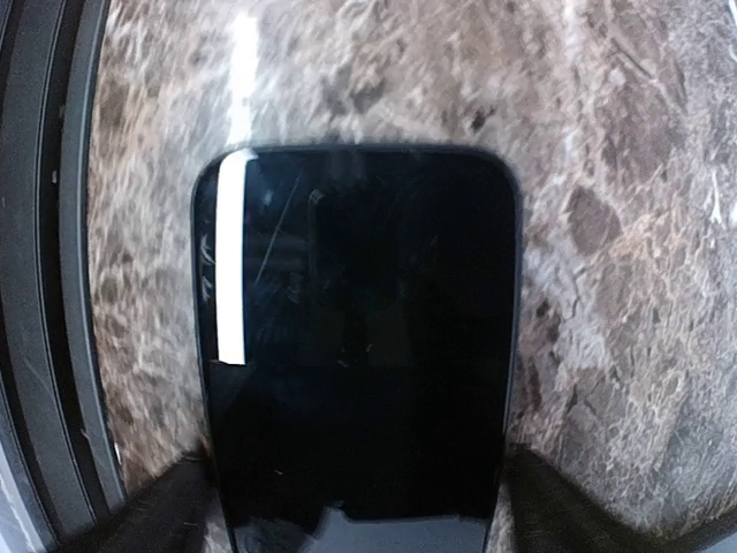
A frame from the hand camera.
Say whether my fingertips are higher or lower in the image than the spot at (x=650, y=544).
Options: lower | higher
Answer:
higher
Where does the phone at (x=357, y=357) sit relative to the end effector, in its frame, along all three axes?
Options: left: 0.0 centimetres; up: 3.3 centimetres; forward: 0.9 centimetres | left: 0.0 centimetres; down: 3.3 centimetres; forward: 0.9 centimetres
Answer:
left: 0.0 centimetres; up: 3.3 centimetres; forward: 0.9 centimetres
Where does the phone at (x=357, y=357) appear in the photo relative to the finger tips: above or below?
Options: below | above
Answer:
above
